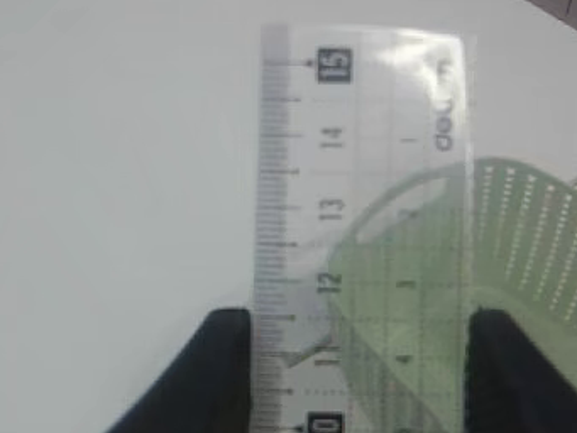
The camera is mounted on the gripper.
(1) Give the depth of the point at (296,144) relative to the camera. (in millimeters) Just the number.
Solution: 119
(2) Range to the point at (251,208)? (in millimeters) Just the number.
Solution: 559
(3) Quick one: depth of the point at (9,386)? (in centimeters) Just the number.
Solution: 47
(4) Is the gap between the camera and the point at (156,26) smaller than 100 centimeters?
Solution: Yes.
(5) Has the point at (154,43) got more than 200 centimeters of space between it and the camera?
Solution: No.
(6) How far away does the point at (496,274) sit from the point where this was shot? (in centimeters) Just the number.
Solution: 50
